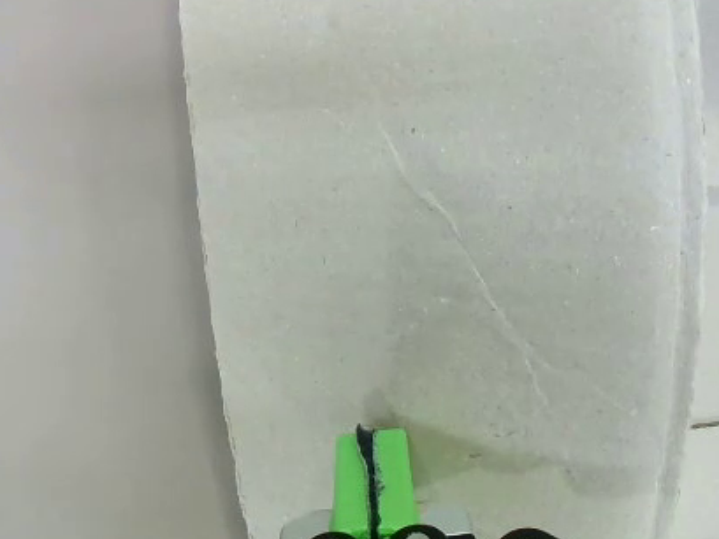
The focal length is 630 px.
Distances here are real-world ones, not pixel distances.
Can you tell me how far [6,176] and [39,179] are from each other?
0.015m

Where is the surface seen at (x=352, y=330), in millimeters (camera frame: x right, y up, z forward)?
(-2, -16, 160)

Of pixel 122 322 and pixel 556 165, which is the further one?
pixel 122 322

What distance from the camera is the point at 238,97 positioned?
0.494ft

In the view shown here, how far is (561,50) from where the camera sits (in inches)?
5.51

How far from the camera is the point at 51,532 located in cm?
24.4

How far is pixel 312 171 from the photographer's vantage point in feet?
0.501

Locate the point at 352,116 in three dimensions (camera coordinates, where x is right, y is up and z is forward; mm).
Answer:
(-2, 37, 149)

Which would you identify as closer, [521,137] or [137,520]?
[521,137]

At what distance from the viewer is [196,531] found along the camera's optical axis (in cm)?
24.2

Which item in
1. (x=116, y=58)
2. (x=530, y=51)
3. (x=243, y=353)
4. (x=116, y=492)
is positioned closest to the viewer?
(x=530, y=51)

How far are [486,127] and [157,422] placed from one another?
0.540 feet

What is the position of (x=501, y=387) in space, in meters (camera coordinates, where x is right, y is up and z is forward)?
(0.037, -0.030, 0.159)

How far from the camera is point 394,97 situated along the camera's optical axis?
0.483 ft

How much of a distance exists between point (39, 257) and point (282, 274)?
114 mm

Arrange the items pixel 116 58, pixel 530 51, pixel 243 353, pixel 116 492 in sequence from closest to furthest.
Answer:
pixel 530 51, pixel 243 353, pixel 116 58, pixel 116 492

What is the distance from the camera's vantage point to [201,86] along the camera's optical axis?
0.151m

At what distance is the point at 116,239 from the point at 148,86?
0.055 metres

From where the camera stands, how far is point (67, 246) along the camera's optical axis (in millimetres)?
214

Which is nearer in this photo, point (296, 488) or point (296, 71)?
point (296, 71)

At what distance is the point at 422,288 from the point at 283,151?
0.048 meters

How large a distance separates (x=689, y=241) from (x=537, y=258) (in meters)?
0.042

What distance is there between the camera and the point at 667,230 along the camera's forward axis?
14.7 centimetres
